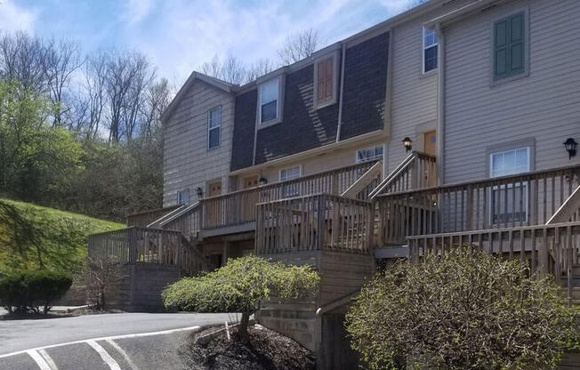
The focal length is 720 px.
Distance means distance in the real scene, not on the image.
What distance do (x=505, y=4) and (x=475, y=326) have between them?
880 cm

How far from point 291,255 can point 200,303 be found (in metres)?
2.11

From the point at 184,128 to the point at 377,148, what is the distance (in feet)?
32.4

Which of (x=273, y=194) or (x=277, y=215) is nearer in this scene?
(x=277, y=215)

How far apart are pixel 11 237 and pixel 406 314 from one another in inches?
845

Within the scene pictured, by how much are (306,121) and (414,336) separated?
1270cm

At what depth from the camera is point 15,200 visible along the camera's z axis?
34.5 m

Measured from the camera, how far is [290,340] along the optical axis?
12945mm

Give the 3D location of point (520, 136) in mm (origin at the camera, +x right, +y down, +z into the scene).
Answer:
(4378, -919, 13703)

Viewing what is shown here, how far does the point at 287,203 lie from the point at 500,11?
18.7ft

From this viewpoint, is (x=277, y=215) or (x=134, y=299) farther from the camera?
(x=134, y=299)

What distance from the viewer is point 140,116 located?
169 feet

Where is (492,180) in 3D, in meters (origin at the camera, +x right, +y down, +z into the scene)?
(3.28, -0.08, 11.71)

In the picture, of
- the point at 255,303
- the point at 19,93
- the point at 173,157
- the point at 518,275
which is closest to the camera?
the point at 518,275

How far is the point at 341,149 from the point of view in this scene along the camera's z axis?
61.3 feet

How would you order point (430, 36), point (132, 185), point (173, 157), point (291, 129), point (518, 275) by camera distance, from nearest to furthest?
point (518, 275), point (430, 36), point (291, 129), point (173, 157), point (132, 185)

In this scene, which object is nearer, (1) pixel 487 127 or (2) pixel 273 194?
(1) pixel 487 127

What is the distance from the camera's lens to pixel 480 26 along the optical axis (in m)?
14.7

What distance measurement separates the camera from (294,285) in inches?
472

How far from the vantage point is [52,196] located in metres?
38.8

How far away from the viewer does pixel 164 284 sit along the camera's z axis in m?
18.5

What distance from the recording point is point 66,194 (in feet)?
130

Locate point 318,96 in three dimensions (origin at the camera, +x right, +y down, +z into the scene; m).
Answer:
(0.76, -2.41, 19.66)
